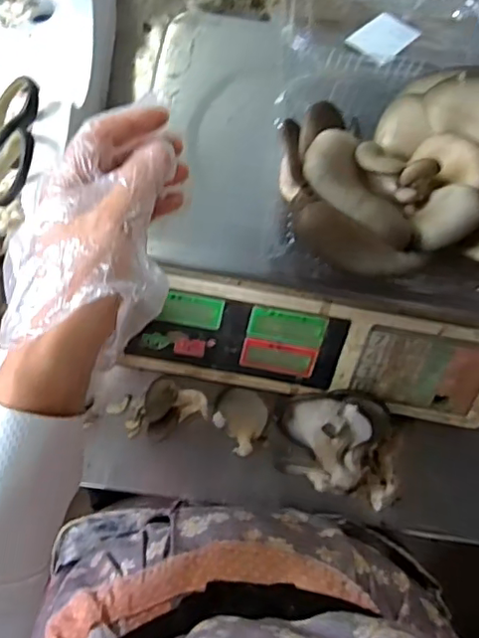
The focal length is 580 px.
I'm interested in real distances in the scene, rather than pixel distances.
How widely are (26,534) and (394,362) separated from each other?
32.1 cm

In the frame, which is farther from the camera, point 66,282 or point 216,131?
point 216,131

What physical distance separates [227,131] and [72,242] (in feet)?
0.790

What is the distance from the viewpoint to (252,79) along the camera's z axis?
460 millimetres

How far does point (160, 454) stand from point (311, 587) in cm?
17.8

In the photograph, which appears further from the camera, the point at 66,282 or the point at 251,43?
the point at 251,43

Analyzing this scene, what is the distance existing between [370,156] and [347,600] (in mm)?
286

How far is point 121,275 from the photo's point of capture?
0.258 metres

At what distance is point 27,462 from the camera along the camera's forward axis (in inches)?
10.91

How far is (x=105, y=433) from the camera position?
515 millimetres

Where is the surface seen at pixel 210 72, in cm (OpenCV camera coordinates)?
(-2.5, -20.7, 46.1)

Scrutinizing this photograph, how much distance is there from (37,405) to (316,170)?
0.702 ft

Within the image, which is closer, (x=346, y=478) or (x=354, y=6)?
(x=346, y=478)

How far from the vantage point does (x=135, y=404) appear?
0.519 metres

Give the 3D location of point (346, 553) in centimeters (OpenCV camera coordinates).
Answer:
(7.3, 16.3, 43.8)

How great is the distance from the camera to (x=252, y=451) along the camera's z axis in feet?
1.745

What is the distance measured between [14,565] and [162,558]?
0.501ft

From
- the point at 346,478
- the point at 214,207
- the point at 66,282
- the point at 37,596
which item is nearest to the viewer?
the point at 66,282

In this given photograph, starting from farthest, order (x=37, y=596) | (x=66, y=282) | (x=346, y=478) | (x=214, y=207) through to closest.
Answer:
(x=346, y=478) > (x=214, y=207) > (x=37, y=596) > (x=66, y=282)

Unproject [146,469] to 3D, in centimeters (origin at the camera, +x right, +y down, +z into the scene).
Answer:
(-8.5, 13.1, 52.1)

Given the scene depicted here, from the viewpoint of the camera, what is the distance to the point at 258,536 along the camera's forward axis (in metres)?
0.431

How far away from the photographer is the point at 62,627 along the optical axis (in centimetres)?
39.9

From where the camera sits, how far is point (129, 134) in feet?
1.022
